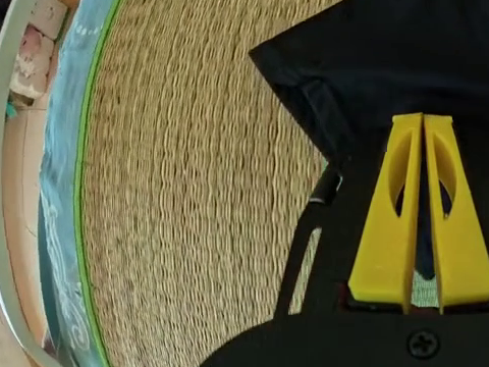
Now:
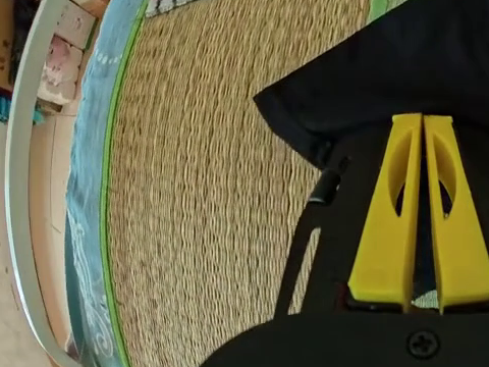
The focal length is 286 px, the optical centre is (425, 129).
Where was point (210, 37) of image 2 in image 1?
[196, 2]
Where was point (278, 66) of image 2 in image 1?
[266, 28]
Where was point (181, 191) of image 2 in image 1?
[161, 158]
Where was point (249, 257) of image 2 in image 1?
[231, 224]
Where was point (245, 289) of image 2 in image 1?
[226, 259]
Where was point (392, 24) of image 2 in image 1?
out of view
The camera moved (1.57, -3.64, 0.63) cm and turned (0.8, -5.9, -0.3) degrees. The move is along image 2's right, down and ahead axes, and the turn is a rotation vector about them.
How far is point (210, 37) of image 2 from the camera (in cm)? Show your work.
In image 1: (196, 2)
Lens distortion: too large to triangulate
Depth by eye: about 27.9 cm
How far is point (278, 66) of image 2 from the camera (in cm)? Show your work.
In image 1: (266, 28)
Lens distortion: too large to triangulate
Depth by eye: about 27.8 cm
